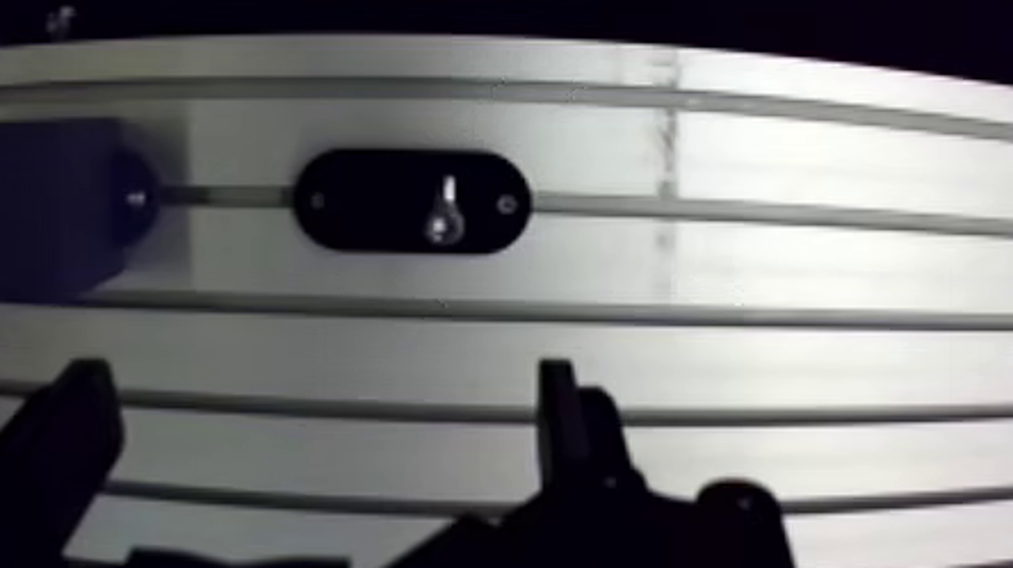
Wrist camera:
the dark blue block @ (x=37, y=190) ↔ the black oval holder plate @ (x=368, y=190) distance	143 millimetres.
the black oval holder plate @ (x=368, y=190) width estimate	44 millimetres.
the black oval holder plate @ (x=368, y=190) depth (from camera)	380 millimetres.
